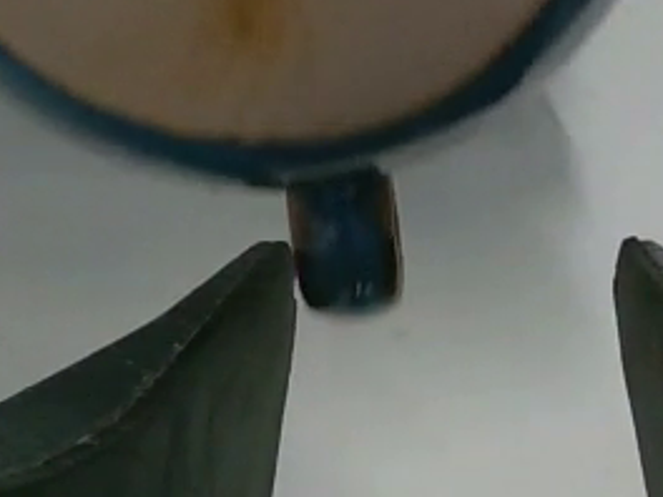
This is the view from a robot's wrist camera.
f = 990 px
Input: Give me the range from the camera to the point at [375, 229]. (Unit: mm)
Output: 128 mm.
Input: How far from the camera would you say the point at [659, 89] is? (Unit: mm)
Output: 157 mm.
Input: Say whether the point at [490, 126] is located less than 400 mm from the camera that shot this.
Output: Yes.
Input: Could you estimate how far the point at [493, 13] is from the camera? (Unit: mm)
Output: 90 mm.
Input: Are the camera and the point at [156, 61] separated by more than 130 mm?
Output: No.
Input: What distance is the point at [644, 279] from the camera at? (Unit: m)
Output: 0.124 m.
